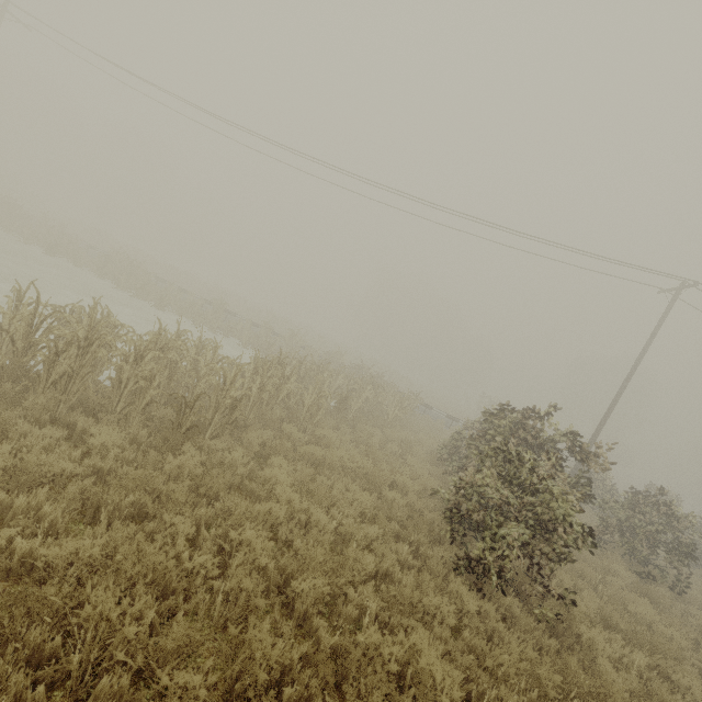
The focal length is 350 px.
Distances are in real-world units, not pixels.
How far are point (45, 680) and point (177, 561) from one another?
152 cm

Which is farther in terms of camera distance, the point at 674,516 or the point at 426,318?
the point at 426,318

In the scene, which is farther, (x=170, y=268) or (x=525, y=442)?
(x=170, y=268)

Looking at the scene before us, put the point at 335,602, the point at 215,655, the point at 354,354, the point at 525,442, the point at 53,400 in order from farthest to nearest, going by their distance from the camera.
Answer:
1. the point at 354,354
2. the point at 525,442
3. the point at 53,400
4. the point at 335,602
5. the point at 215,655

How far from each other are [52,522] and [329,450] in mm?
5340

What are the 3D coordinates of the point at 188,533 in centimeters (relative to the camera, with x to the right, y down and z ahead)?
(-212, 237, 456)

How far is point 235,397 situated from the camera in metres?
7.41

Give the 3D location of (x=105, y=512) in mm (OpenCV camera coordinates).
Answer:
(-2933, 1936, 4199)

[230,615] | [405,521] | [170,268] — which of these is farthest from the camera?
[170,268]

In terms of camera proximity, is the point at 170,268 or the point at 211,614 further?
the point at 170,268

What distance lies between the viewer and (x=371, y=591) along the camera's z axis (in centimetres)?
499

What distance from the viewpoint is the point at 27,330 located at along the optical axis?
5.81 m

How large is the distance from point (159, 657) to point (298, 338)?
808 inches

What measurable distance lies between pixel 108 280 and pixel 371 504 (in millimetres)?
24294

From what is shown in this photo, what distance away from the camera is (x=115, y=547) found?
153 inches

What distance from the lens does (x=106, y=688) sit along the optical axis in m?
2.65

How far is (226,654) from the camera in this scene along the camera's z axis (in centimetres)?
349

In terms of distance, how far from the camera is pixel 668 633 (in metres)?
7.41

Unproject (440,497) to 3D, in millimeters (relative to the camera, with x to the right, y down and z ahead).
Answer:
(2529, 4143, 9930)

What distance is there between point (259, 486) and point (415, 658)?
359cm
